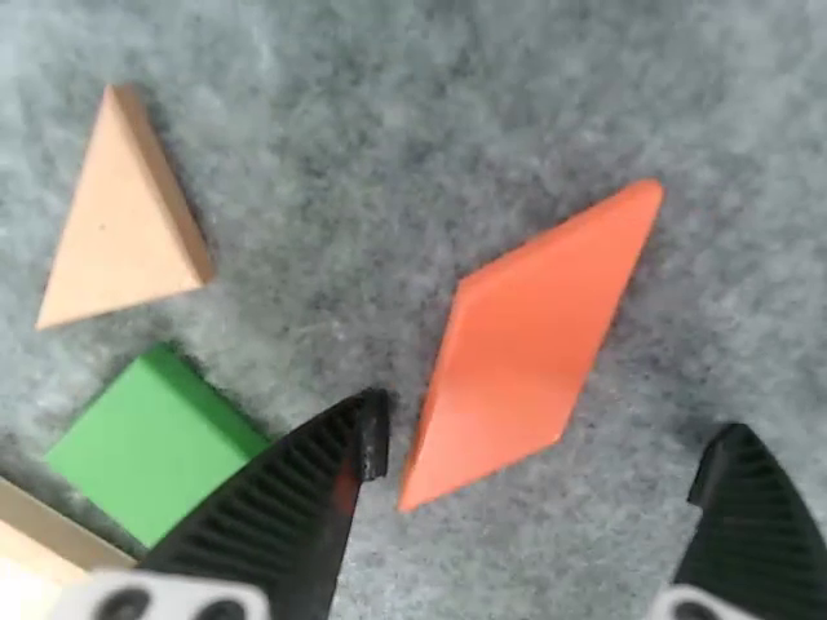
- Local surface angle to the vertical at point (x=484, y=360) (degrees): 86
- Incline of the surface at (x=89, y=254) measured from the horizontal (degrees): 1
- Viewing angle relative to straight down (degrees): 24
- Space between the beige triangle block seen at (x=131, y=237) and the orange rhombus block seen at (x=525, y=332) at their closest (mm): 42
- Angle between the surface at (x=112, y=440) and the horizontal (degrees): 1
